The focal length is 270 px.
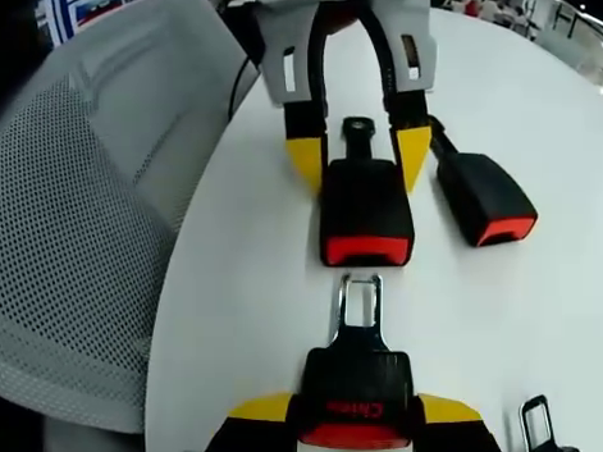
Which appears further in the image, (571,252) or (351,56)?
(351,56)

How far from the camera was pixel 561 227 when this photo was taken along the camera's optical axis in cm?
15.4

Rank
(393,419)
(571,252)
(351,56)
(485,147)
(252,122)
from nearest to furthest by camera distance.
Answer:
1. (393,419)
2. (571,252)
3. (485,147)
4. (252,122)
5. (351,56)

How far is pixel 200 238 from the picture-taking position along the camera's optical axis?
0.619 feet

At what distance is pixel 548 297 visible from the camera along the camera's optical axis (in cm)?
12.4

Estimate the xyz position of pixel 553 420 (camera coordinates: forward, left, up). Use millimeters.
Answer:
(75, -149, -114)

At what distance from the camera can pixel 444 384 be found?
0.361ft

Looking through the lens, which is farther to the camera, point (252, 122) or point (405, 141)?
point (252, 122)

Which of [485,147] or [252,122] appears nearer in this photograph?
[485,147]

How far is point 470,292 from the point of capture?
5.43 inches

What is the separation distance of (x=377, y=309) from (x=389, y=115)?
117mm

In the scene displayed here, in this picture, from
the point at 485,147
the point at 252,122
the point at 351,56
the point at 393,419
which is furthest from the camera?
the point at 351,56

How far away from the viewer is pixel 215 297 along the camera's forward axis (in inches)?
6.29

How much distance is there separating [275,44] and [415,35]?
0.079m

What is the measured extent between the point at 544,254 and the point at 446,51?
0.478 meters

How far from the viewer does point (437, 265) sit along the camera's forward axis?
0.498ft

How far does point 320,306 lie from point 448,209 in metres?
0.116

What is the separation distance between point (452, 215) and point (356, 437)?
0.156 m

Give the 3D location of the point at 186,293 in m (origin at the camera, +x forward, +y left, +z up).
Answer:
(0.164, 0.077, -0.042)

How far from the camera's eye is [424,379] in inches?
4.49

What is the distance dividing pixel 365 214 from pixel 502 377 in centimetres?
12.6

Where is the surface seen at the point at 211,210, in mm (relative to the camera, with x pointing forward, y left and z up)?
(203, 70, 13)

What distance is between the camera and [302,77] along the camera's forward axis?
14.5cm
